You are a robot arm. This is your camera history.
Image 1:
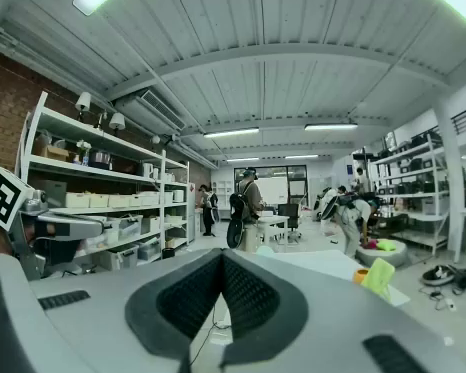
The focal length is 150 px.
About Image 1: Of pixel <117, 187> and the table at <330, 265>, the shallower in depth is the table at <330, 265>.
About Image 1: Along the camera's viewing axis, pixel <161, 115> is 7.8 feet out.
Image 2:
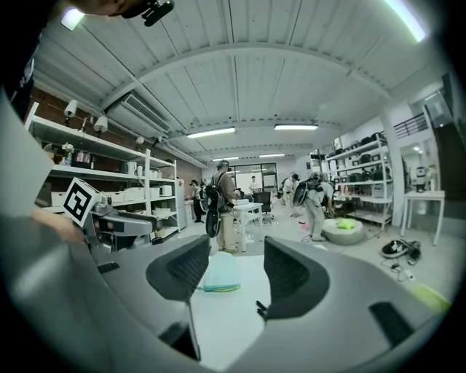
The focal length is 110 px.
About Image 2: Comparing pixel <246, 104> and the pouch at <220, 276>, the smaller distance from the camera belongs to the pouch at <220, 276>.
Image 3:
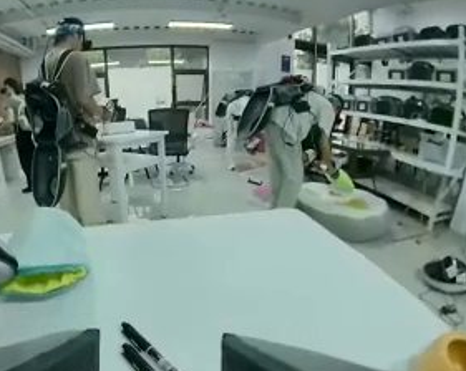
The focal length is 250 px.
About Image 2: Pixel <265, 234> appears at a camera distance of 7.9 feet.
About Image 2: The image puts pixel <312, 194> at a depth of 5.6 feet.
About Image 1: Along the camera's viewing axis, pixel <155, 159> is 8.3 feet out.
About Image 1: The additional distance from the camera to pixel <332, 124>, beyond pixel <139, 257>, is 2.4 feet.
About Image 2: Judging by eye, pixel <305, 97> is 5.6 feet from the camera.
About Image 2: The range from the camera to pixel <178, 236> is 8.2 feet.
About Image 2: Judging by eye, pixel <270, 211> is 9.7 feet from the camera.
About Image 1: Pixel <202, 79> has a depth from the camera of 6.4 feet.
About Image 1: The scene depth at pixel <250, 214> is 7.4 feet.
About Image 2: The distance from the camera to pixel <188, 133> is 9.2 feet.
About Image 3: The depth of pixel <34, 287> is 0.8 feet.
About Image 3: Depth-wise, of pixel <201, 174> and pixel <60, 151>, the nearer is pixel <60, 151>.
